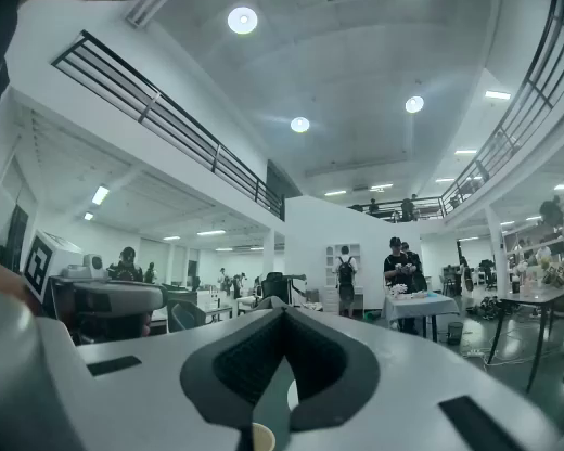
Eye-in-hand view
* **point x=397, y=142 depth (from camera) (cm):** 552.7
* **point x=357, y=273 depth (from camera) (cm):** 426.8
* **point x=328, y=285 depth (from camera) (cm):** 438.0
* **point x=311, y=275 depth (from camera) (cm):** 473.2
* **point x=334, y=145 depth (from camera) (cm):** 611.2
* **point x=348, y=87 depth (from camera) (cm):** 375.4
